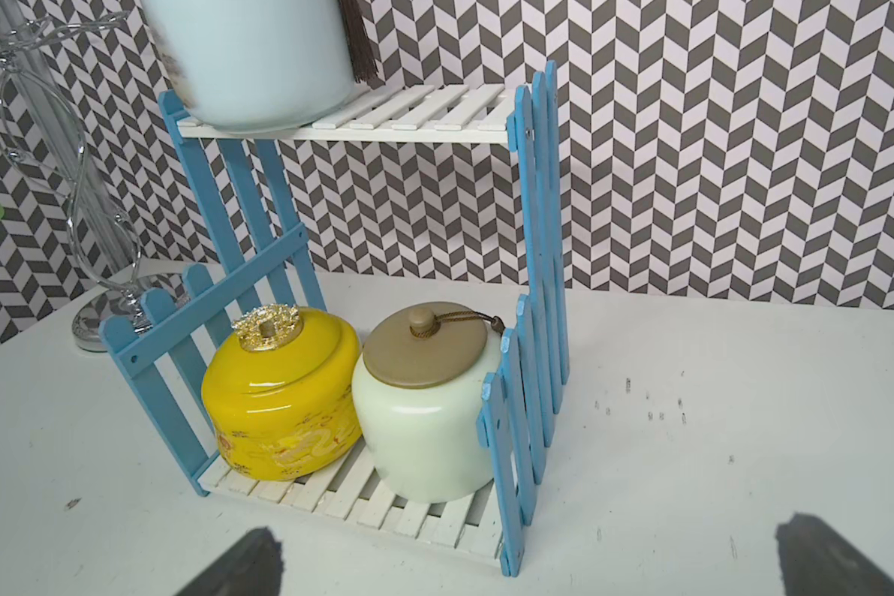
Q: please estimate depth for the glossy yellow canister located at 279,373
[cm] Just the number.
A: 38.9
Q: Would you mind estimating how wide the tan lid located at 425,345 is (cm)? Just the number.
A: 6.0
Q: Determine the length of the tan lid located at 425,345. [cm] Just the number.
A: 11.5
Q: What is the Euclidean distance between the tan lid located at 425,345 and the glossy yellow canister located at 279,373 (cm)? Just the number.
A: 11.6
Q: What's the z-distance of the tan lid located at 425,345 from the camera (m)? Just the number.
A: 0.382
